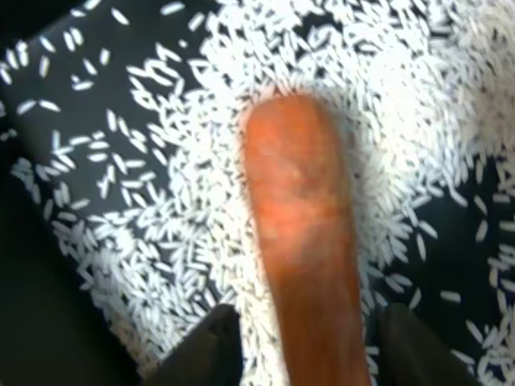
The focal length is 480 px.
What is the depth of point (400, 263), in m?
0.143
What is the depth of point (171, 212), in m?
0.148
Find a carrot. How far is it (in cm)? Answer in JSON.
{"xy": [293, 155], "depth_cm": 12.4}
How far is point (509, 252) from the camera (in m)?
0.142
